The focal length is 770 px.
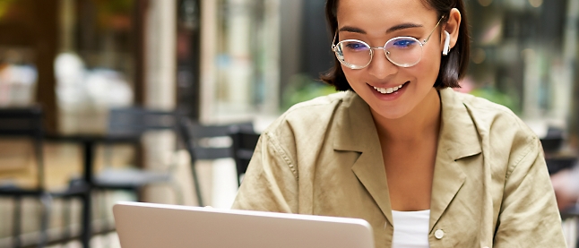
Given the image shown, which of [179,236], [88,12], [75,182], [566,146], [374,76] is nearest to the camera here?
[179,236]

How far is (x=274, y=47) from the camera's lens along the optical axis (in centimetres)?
1066

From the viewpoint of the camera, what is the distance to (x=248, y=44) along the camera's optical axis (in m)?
9.97

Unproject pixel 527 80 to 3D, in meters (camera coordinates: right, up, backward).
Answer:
(2.89, 0.53, -9.32)

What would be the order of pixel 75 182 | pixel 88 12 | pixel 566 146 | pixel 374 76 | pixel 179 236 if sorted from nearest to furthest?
pixel 179 236 < pixel 374 76 < pixel 75 182 < pixel 88 12 < pixel 566 146

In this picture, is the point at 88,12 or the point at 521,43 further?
the point at 521,43

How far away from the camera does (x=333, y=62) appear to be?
168 cm

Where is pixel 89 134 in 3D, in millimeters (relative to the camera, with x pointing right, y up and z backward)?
(-1142, -61, -4408)

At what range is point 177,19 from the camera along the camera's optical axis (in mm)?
6608

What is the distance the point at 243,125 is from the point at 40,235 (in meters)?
1.86

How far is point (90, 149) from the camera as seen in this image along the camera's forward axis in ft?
14.4

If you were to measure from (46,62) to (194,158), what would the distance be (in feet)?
7.47

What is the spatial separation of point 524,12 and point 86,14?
557cm

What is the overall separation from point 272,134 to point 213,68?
247 inches

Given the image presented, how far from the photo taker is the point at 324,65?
35.7 ft

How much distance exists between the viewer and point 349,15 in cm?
134

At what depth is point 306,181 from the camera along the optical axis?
4.93 ft

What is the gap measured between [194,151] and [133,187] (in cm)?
105

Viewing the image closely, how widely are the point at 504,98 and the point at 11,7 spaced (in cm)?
531

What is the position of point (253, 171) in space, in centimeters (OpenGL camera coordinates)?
(-7, -9, -152)

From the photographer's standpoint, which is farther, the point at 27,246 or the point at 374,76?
the point at 27,246

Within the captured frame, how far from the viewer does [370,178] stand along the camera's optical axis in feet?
4.85

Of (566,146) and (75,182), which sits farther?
(566,146)
